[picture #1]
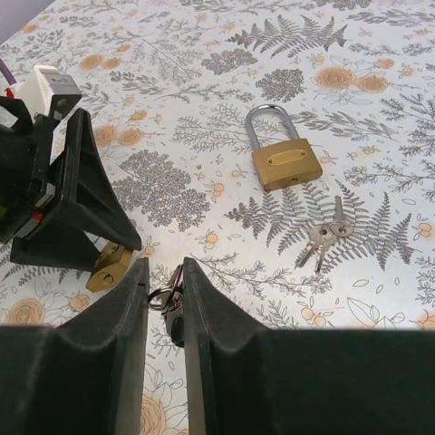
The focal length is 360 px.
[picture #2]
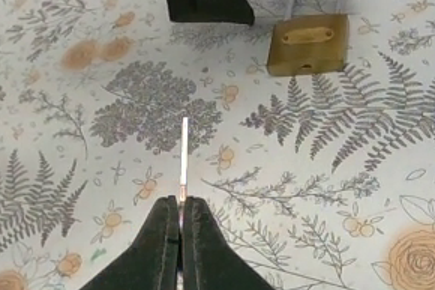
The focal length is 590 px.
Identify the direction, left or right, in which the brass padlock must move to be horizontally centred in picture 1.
left
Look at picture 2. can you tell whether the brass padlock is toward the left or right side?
right
